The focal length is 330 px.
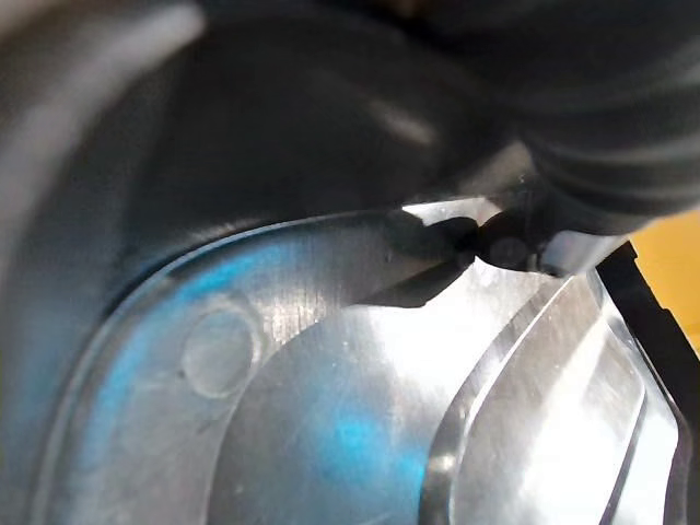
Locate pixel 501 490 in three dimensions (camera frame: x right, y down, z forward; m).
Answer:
(0.043, 0.068, 0.103)

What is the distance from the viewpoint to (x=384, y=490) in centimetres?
8.7

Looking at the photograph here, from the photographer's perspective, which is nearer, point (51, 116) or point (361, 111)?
point (51, 116)

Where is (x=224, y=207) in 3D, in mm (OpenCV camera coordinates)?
(-27, -13, 64)

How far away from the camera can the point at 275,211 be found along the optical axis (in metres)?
0.070

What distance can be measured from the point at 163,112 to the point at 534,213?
0.093 meters

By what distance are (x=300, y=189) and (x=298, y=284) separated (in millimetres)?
21

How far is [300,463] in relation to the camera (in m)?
0.078

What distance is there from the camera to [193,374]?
0.062 meters

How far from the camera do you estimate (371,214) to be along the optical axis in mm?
91

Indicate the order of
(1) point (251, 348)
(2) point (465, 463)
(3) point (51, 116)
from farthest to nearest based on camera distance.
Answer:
(2) point (465, 463)
(1) point (251, 348)
(3) point (51, 116)

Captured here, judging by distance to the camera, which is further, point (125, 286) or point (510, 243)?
point (510, 243)

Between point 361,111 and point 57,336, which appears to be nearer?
point 57,336

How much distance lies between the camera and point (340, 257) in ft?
0.266

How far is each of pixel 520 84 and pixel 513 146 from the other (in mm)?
56

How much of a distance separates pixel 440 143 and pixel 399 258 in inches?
1.31

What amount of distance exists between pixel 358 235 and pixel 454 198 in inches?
1.76

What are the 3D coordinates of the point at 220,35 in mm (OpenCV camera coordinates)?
(-21, -34, 48)

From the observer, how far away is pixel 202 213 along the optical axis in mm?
62

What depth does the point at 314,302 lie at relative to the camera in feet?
0.253

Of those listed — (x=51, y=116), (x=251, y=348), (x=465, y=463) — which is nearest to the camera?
(x=51, y=116)

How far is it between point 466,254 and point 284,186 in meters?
0.076

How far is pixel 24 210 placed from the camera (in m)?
0.048
